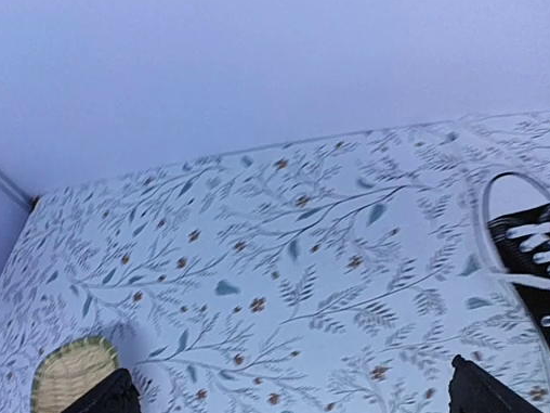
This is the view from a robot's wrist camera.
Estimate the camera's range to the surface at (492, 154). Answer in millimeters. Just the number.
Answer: 365
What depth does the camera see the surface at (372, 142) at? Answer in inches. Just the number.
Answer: 17.5
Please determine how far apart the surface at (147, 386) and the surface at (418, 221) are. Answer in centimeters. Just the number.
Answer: 33.7
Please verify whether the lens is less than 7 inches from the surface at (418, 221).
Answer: Nope
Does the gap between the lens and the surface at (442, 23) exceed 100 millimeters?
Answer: Yep
